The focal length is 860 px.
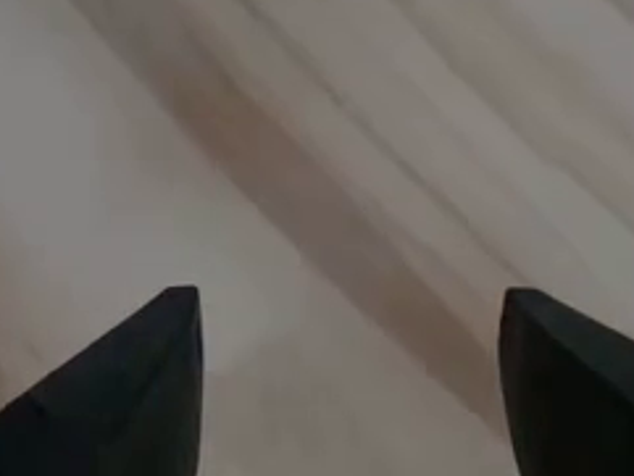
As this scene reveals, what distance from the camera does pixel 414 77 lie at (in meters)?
0.311

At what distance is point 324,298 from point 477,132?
0.262ft

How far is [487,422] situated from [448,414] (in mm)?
13

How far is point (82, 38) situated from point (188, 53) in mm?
44

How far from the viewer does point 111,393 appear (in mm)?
75

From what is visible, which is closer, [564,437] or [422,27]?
[564,437]

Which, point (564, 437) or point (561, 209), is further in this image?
point (561, 209)

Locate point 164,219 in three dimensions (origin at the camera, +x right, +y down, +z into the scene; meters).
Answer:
(-0.057, -0.007, 0.317)

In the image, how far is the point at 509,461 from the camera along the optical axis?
29.5 centimetres

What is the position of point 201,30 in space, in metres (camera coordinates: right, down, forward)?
(-0.045, -0.080, 0.322)

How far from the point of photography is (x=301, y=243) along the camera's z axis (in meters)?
0.310

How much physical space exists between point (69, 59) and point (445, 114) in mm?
147

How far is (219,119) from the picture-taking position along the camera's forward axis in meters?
0.318

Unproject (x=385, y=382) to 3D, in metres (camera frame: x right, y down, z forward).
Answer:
(0.023, 0.049, 0.302)

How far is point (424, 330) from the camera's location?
0.992 ft

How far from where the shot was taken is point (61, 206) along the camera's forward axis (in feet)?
1.057

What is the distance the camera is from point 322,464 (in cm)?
30.2

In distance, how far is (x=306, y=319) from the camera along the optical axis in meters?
0.307

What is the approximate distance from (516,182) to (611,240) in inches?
1.44

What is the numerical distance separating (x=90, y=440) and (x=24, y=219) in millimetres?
274
